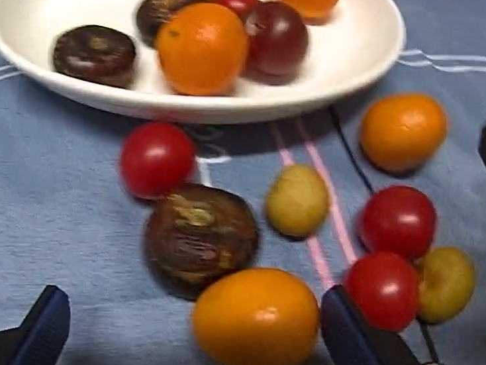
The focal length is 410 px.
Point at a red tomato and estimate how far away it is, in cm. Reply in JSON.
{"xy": [383, 291], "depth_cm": 12.0}
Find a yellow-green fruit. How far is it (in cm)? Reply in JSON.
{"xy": [445, 284], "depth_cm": 12.2}
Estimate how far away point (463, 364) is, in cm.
12.1
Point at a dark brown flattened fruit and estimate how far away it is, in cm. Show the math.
Location: (201, 240)
Opposite edges: (147, 263), (249, 206)
Size in pixels = sqrt((249 - 147)**2 + (263 - 206)**2) = 117 px
Real size ~ 4.1 cm
Depth = focal length * real size / size in pixels = 410 * 4.1 / 117 = 14.4 cm
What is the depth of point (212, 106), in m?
0.15
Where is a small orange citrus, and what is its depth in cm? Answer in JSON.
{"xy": [256, 322], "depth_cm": 10.7}
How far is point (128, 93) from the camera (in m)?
0.15
